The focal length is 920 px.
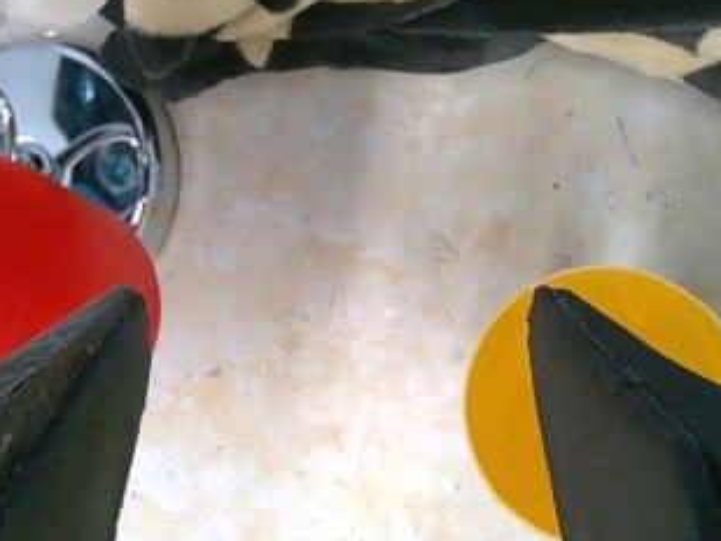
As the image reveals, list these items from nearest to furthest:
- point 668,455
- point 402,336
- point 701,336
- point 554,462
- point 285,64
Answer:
point 668,455
point 554,462
point 701,336
point 285,64
point 402,336

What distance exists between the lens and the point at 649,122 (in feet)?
1.402

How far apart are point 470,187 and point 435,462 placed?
5.22 inches

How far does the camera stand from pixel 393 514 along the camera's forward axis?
0.450 metres

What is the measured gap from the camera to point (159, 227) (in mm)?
463

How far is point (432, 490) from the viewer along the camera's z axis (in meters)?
0.447

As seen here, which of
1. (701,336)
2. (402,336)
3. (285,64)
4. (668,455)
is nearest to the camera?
(668,455)

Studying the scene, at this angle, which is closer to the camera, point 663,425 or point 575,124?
point 663,425

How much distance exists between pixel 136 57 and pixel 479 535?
0.269 metres

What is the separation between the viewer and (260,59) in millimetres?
416

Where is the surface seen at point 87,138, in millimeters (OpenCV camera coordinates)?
(-138, -67, 458)

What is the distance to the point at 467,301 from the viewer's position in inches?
17.44

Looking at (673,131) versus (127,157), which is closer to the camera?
(673,131)

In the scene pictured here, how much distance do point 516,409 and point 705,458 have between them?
0.641 ft

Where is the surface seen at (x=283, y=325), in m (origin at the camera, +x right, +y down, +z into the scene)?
(-0.038, 0.026, 0.458)

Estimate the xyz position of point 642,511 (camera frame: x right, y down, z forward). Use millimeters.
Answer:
(29, 25, 97)

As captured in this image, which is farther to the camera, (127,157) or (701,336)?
(127,157)

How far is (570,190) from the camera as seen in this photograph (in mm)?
434

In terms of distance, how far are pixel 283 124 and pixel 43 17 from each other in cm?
18.3

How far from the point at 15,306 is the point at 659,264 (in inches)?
12.04

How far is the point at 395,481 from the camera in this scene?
0.450m

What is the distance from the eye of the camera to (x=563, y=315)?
0.129m

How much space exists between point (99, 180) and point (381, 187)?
0.467 feet
